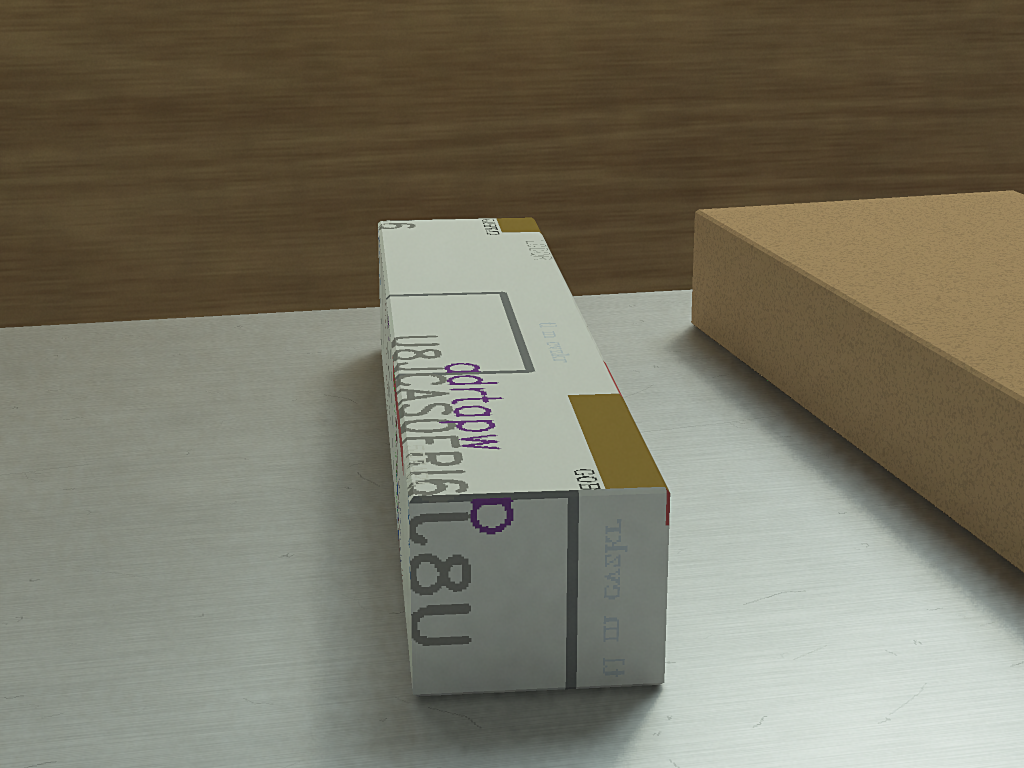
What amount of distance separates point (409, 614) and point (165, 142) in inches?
19.00

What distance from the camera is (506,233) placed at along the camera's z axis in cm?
45.0

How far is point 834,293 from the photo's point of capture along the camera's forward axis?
0.404 metres

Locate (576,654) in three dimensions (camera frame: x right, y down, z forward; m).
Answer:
(0.011, 0.045, 0.288)

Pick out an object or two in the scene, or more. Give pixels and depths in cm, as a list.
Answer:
- box (514,471): 28.7 cm

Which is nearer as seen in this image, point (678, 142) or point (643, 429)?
point (643, 429)

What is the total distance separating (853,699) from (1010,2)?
1.905 ft

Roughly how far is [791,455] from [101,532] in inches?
6.08

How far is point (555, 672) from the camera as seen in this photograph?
28.9 centimetres

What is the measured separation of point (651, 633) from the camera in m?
0.288

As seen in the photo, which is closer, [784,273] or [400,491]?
[400,491]

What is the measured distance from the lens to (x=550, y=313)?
0.378 metres

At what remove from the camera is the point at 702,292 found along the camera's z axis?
486 millimetres

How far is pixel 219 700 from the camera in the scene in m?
0.287

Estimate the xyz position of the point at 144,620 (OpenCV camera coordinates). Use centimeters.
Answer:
(-6.7, 4.3, 31.5)

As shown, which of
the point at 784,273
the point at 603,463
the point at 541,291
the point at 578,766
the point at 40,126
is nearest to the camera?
the point at 578,766

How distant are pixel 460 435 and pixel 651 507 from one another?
4.1 centimetres

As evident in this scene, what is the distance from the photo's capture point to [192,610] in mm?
319
